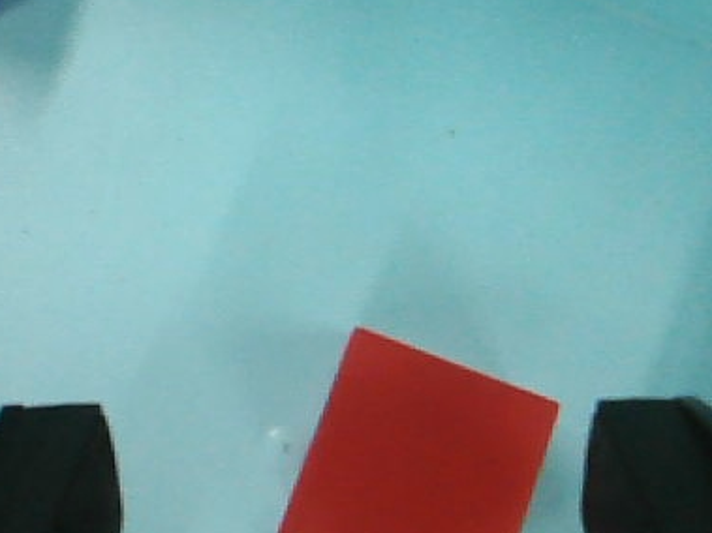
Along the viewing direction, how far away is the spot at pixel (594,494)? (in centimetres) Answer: Roughly 11.3 cm.
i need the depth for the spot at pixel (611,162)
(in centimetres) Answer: Roughly 20.2 cm.
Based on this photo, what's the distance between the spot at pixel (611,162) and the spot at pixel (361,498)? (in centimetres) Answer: Roughly 9.6 cm.
